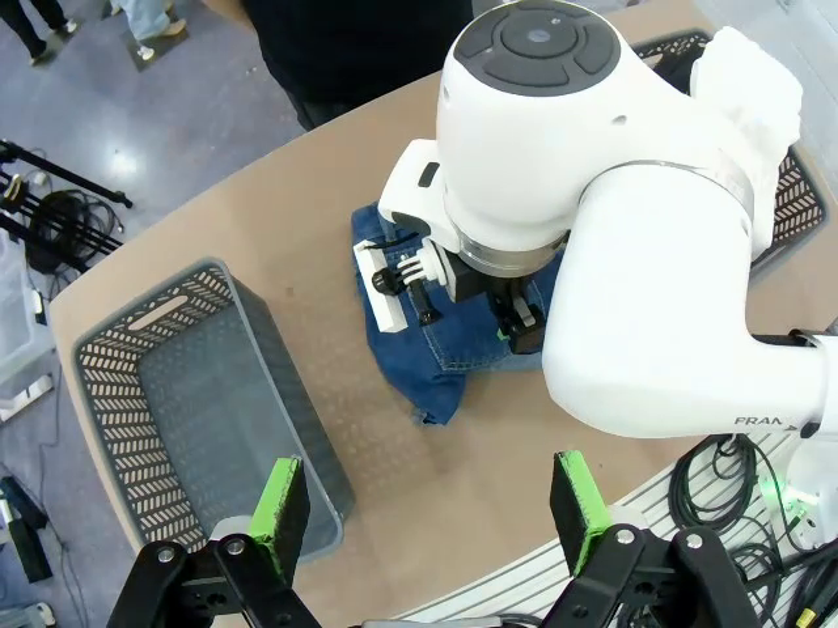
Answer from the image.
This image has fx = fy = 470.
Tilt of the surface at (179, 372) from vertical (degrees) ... 89°
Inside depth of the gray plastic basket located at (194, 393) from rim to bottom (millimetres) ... 123 mm
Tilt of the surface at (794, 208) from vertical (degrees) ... 1°
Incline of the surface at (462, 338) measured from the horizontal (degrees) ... 8°
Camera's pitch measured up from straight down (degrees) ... 9°
